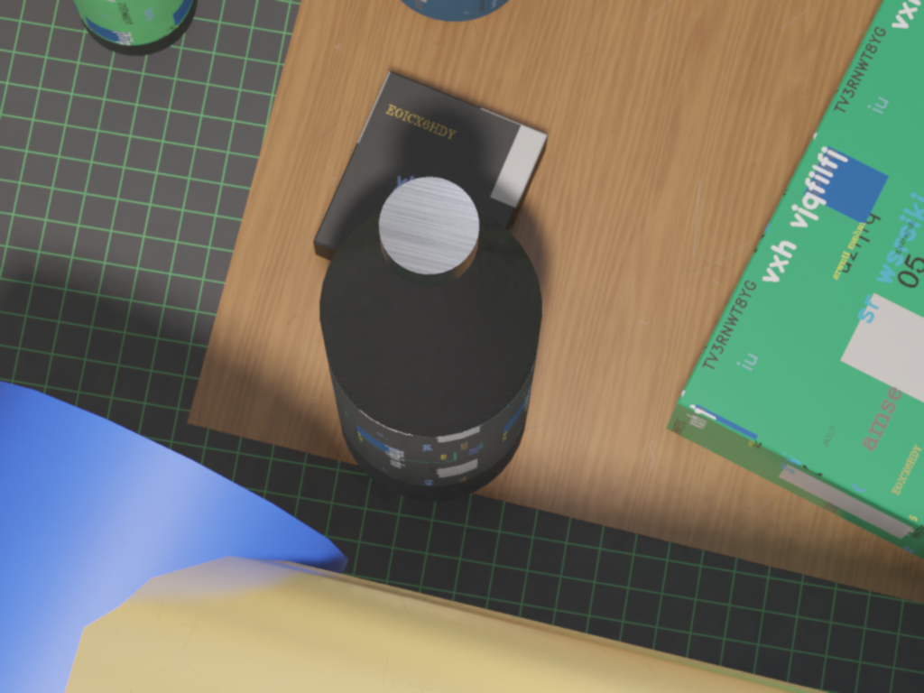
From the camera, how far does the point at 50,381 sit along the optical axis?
45.51 inches

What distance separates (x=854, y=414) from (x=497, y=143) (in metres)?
0.182

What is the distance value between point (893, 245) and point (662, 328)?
0.105 meters

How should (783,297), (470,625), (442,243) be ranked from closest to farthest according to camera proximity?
(470,625), (442,243), (783,297)

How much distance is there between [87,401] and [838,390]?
11.85 inches

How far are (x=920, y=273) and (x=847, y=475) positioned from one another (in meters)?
0.084

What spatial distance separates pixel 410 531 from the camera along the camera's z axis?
3.754 ft

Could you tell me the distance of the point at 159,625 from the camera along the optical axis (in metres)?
0.691

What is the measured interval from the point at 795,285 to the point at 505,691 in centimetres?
49.1

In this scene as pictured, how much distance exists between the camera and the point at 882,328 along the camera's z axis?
1.102 meters

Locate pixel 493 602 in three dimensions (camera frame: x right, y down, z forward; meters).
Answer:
(0.012, 0.102, 1.139)

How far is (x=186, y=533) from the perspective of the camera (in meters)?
0.707

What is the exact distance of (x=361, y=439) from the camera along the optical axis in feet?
3.498

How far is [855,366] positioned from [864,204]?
0.065m

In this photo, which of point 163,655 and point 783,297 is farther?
point 783,297

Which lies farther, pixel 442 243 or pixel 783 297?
pixel 783 297

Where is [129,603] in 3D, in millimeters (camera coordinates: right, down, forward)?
(-81, 63, 700)

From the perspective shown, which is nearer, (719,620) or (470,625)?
(470,625)

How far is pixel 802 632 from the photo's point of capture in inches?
44.76

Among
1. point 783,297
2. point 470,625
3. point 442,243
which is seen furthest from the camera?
point 783,297

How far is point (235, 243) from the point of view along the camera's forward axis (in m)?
1.168

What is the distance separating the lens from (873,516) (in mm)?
1113

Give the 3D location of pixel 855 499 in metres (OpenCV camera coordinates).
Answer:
(0.151, 0.059, 1.100)
